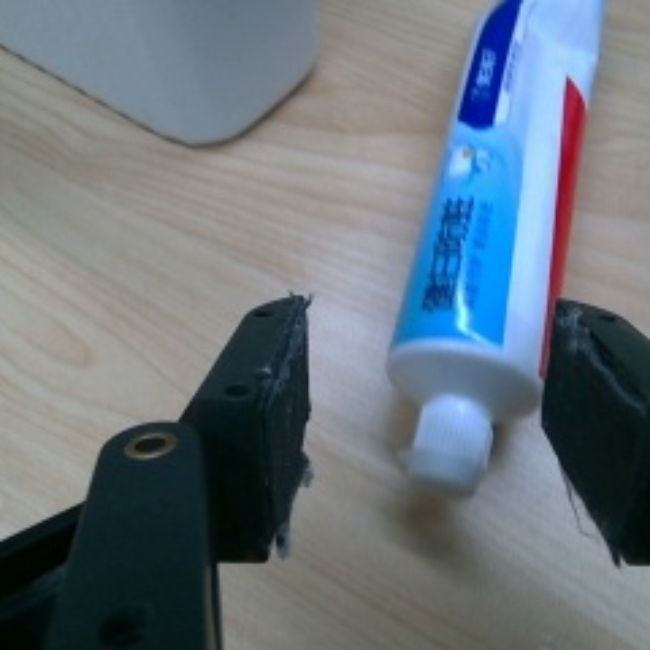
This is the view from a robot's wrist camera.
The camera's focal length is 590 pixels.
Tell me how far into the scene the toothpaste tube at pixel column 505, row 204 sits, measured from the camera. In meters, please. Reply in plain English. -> The distance between the lens and the toothpaste tube at pixel column 505, row 204 is 0.143 m.
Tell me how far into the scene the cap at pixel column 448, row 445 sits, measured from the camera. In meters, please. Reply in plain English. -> The distance between the lens and the cap at pixel column 448, row 445 is 0.124 m.
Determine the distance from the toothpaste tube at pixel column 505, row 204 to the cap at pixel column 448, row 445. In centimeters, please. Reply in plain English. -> The toothpaste tube at pixel column 505, row 204 and the cap at pixel column 448, row 445 are 6.0 cm apart.
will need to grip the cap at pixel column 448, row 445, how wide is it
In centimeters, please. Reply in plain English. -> Measured across, the cap at pixel column 448, row 445 comes to 1.7 cm.
